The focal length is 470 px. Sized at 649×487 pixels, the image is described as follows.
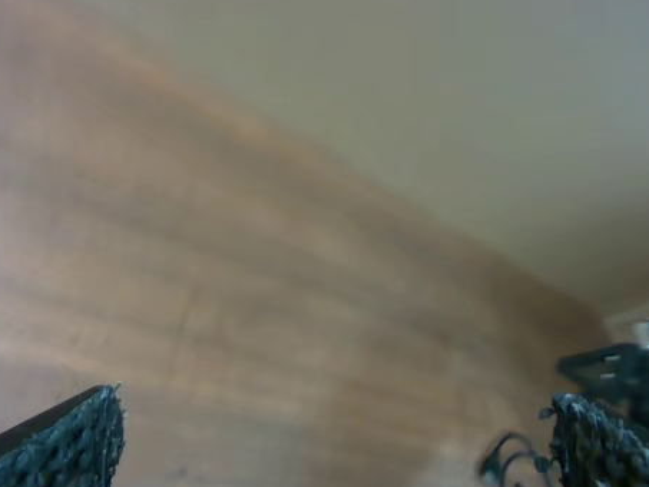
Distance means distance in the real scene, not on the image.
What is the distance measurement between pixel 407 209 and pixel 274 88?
0.282 metres

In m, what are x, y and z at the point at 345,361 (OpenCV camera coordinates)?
(0.024, 0.127, 0.499)

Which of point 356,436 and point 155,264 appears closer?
point 155,264

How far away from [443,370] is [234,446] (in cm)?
30.9

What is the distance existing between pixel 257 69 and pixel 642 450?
1.874 ft

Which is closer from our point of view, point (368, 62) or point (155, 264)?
point (155, 264)

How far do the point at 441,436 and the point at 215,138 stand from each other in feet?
1.432

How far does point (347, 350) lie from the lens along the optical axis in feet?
1.666

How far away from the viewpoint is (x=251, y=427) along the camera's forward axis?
0.397 m

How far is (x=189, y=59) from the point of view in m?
0.560

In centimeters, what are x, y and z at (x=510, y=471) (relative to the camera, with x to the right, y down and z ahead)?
(23.6, 29.0, 56.9)

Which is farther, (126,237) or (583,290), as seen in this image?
(583,290)

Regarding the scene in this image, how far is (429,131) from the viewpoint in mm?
634

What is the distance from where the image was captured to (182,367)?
38.9 centimetres

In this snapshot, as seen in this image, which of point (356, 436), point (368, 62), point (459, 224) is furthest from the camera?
point (459, 224)

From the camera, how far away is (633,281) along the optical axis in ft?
3.012

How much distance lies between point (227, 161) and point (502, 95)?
357 mm

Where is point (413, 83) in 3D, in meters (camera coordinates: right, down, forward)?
(0.111, -0.200, 0.578)

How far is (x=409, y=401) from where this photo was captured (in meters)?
0.524

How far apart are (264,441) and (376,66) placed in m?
0.433

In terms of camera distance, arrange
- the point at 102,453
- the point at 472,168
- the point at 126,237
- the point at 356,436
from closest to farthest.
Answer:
1. the point at 102,453
2. the point at 126,237
3. the point at 356,436
4. the point at 472,168

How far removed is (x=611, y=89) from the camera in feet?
1.895

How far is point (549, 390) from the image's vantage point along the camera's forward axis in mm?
724
